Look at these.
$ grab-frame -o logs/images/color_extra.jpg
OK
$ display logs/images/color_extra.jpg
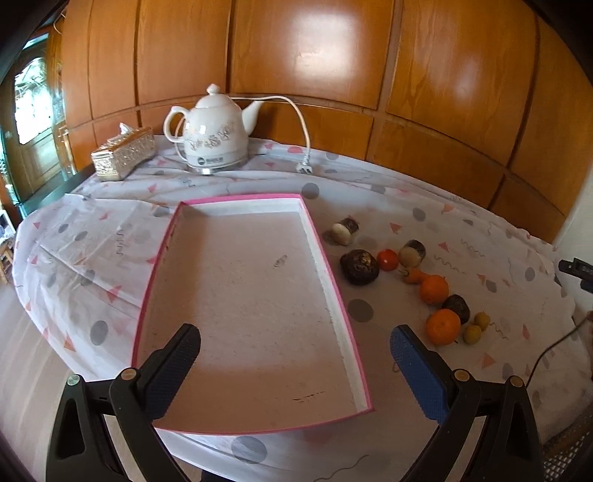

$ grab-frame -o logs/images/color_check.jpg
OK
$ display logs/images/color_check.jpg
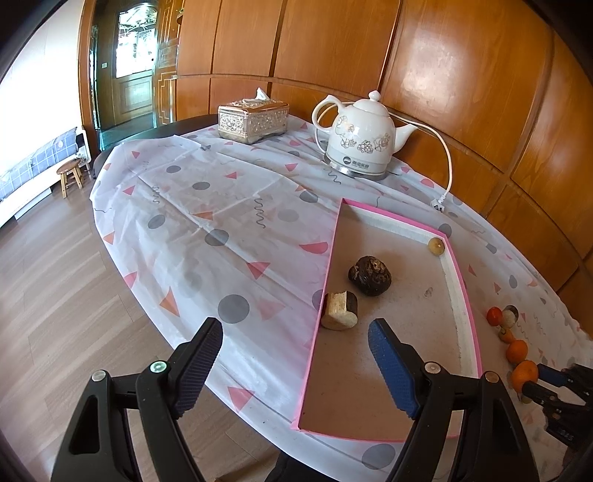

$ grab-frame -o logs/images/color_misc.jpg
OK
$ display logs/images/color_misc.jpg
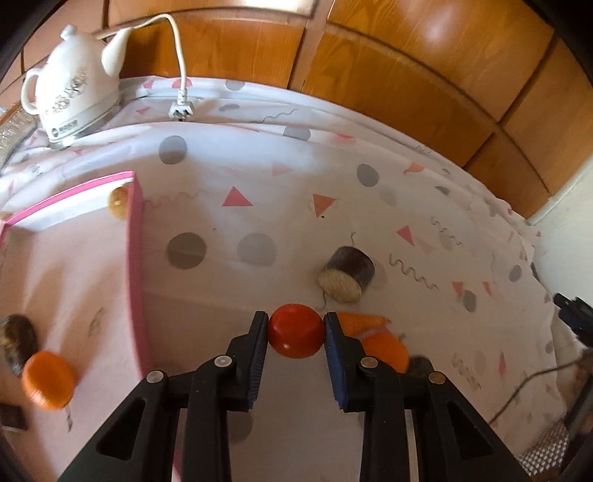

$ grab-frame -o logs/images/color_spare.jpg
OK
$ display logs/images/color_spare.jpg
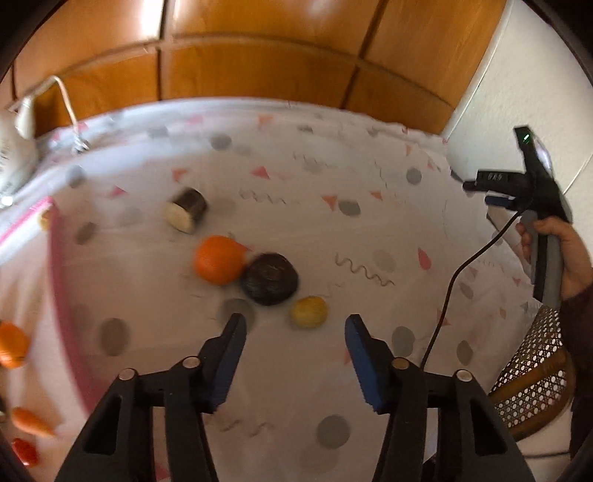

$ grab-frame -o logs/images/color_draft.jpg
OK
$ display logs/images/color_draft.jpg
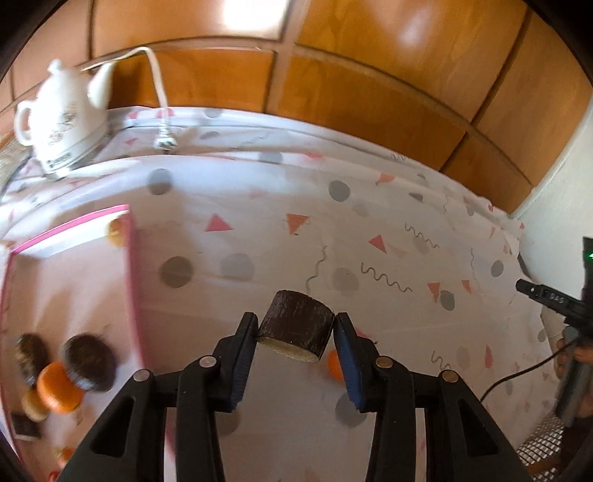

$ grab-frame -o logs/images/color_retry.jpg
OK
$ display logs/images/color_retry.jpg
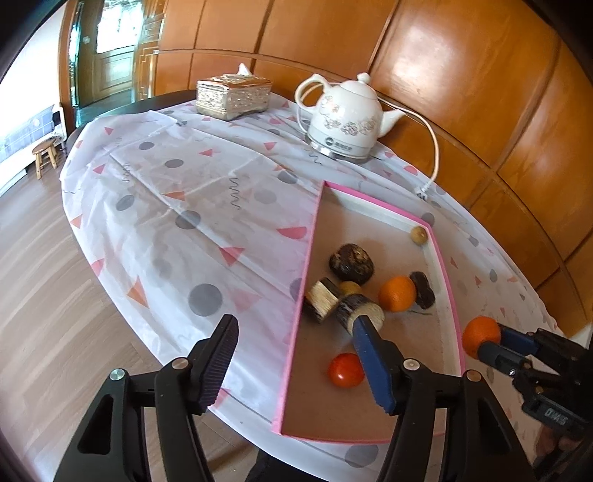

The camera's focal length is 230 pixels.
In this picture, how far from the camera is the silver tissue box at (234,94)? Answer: around 40.2 cm
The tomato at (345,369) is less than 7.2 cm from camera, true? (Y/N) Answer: N
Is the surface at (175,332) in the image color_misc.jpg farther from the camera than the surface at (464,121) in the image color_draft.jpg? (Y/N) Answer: N
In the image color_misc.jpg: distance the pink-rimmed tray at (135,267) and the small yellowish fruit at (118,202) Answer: around 5.9 cm
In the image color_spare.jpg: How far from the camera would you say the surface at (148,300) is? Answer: around 15.1 cm
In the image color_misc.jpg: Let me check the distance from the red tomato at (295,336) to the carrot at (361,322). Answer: around 6.7 cm
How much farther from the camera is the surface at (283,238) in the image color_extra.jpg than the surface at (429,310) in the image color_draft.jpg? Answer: 7.8 cm
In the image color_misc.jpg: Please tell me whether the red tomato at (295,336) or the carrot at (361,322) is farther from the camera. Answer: the carrot
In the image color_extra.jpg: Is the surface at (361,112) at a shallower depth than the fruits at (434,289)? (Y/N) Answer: N
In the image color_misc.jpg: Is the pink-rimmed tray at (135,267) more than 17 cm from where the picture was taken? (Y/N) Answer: N
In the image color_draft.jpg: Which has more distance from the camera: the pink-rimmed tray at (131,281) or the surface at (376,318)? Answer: the surface at (376,318)
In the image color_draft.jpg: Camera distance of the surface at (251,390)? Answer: around 14.2 cm
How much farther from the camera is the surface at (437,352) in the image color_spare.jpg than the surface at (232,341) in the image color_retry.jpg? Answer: 9.0 cm
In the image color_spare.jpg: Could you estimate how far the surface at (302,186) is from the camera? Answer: around 27.5 cm
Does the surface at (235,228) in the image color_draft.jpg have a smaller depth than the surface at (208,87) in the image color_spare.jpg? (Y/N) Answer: Y
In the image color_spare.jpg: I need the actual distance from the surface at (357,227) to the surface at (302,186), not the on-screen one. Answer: around 8.5 cm
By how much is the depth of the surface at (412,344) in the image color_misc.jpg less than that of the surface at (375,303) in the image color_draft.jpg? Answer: 4.4 cm
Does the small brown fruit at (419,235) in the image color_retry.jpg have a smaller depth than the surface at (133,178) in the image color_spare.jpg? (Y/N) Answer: N
